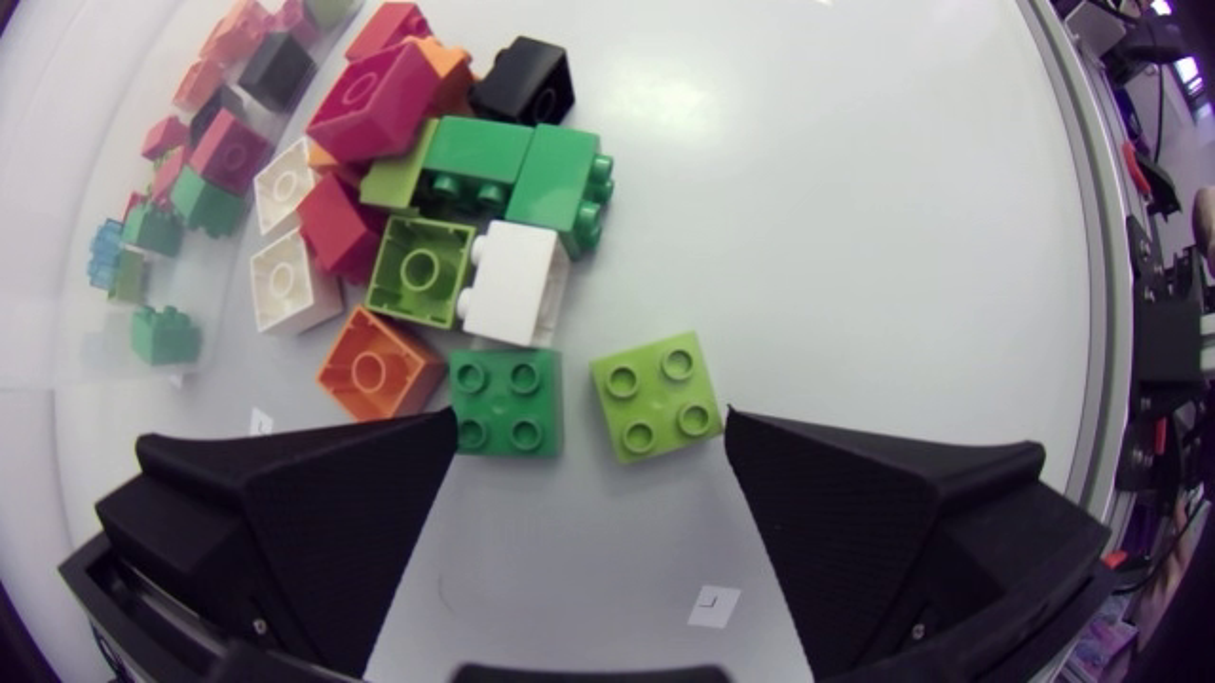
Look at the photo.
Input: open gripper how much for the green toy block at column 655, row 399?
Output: Roughly 3.1 centimetres.
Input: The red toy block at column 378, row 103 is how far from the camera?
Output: Roughly 9.7 centimetres.
